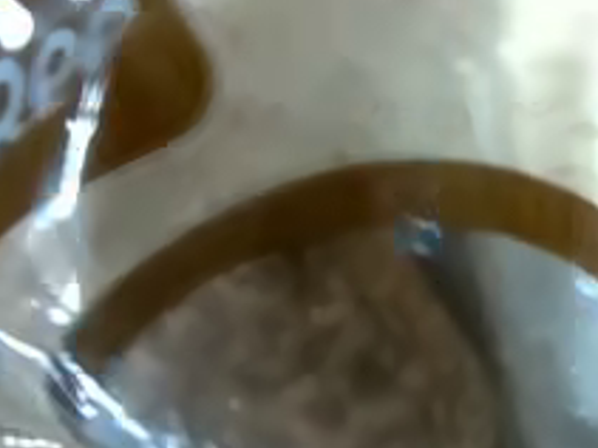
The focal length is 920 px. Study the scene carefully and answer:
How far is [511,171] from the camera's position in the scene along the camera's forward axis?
0.264 feet

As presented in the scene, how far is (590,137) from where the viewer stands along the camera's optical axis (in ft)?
0.247

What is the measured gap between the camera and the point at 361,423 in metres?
0.096

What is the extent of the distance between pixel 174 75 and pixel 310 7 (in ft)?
0.061

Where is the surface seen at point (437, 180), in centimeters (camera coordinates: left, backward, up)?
(-1.3, -8.5, 0.4)

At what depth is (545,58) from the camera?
75 mm

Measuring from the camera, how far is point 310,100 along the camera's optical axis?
0.091 m

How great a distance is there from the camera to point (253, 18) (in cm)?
9.1

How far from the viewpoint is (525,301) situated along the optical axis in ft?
0.276

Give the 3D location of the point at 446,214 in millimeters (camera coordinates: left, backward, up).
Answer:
(-14, -86, 1)

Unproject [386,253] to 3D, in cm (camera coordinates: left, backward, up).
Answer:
(-0.9, -9.1, -0.3)

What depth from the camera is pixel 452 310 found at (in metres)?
0.089

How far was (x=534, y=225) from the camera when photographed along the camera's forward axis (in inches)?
3.19
